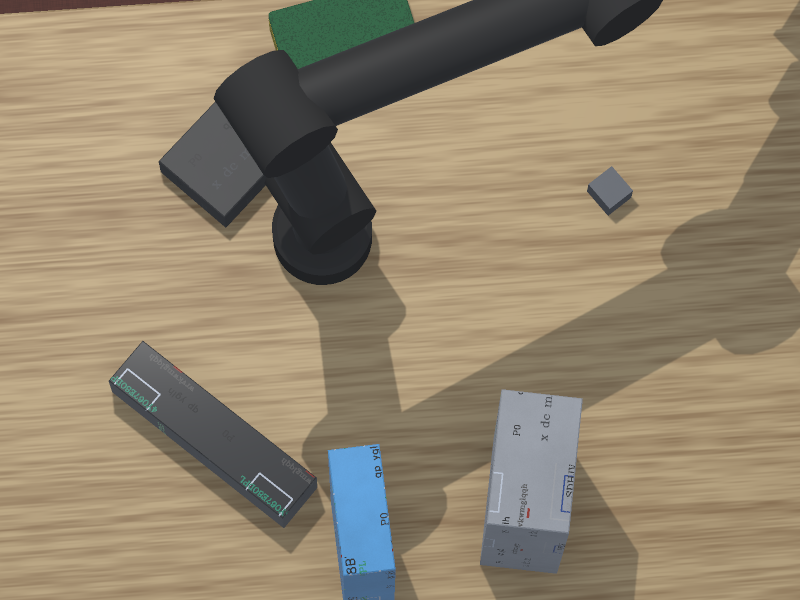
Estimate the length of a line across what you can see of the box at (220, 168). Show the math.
Real size ≈ 7.2 cm
Edge pixels: (185, 134), (252, 198)
Size in pixels = √((252 − 185)² + (198 − 134)²) = 93 px
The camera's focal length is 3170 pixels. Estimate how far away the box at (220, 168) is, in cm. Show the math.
Depth = focal length × real size / size in pixels = 3170 × 7.2 / 93 = 245.4 cm
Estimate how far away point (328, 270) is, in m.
2.427
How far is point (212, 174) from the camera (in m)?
2.451
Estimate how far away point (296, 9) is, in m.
2.485
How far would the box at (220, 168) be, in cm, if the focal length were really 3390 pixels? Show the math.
Depth = focal length × real size / size in pixels = 3390 × 7.2 / 93 = 262.5 cm
